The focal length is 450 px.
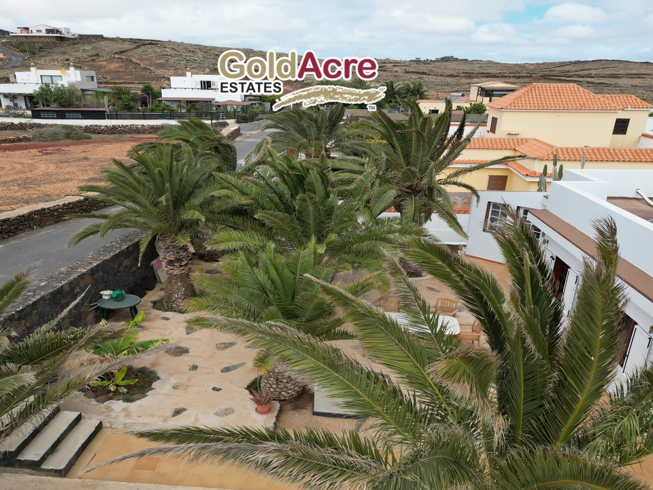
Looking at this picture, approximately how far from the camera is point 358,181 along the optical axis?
10.3 m

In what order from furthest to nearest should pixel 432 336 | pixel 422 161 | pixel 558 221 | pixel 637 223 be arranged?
pixel 422 161
pixel 558 221
pixel 637 223
pixel 432 336

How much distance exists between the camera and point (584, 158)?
17200mm

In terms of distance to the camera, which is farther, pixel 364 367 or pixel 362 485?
pixel 364 367

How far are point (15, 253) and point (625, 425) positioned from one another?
14.7 meters

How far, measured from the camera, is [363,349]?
4.24 m

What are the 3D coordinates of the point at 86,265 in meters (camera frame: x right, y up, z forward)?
(-5.29, -0.44, 9.75)

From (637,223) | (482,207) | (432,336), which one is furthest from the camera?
(482,207)

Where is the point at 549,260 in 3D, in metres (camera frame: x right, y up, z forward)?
(5.27, -0.38, 11.10)

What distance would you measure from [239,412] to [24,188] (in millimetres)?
19637

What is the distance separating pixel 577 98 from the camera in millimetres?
25503

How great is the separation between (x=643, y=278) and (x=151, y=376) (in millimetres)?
8383

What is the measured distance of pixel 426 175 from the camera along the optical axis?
12.2m

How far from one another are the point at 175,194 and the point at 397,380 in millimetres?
7685

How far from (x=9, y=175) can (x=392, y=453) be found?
88.9 ft

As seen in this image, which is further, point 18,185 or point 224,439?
point 18,185

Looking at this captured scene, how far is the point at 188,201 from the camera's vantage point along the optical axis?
34.5ft

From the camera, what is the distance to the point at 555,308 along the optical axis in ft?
14.8

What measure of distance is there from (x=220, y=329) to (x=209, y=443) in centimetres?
154

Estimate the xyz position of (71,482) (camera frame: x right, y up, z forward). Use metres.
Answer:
(-3.14, -2.92, 5.42)

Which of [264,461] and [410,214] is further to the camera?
[410,214]

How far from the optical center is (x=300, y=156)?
75.4 feet

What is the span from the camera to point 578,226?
9.78 metres
